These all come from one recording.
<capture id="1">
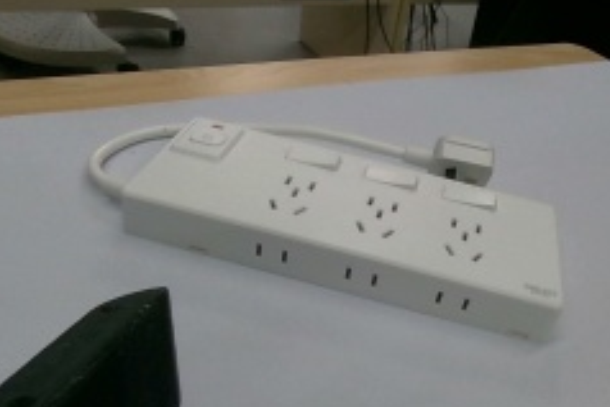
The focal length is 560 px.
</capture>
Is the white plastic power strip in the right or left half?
right
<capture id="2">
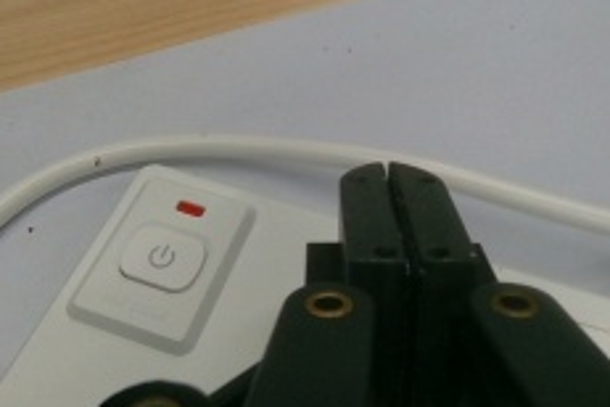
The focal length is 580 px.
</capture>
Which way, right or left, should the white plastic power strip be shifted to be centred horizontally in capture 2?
right
